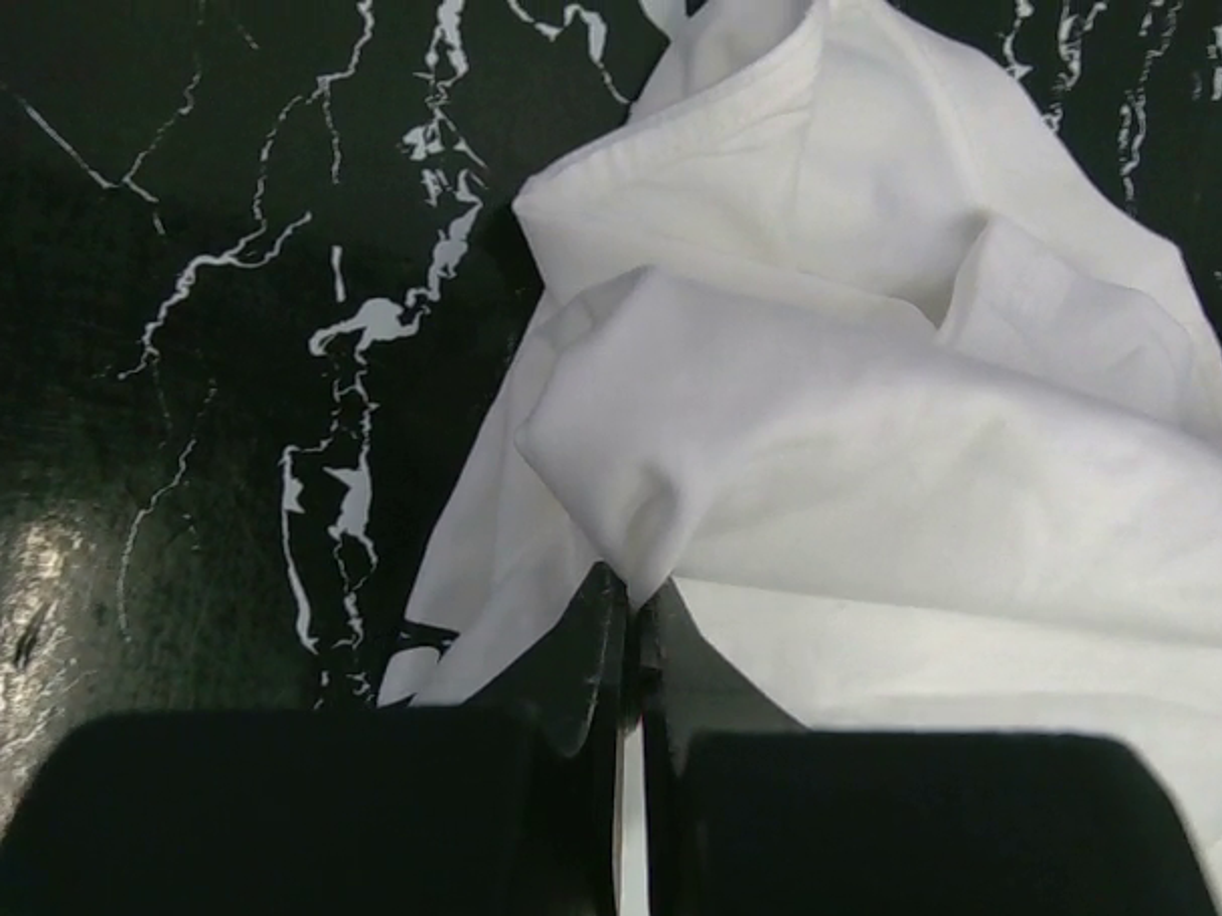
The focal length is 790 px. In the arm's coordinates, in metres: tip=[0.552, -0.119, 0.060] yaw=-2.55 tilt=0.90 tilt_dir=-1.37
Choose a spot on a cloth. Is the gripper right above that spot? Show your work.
Cloth: at (923, 397)
Spot straight below the gripper: (558, 560)
Error right in the image ≈ 0.059 m
Error up in the image ≈ 0.038 m
Image right, in the arm's axes = (cos(yaw), sin(yaw)) = (cos(-2.55), sin(-2.55)) = (-0.830, -0.558)
Image up, in the arm's axes = (-sin(yaw), cos(yaw)) = (0.558, -0.830)
Move = error right × image right + error up × image up = 0.059 × (-0.830, -0.558) + 0.038 × (0.558, -0.830) = (-0.028, -0.064) m
New position = tip + move = (0.552, -0.119) + (-0.028, -0.064) = (0.524, -0.183) m
Distance to move = √((-0.028)² + (-0.064)²) = 0.070 m
Lined up (within 0.02 m)? 0.070 ≥ 0.02, so no
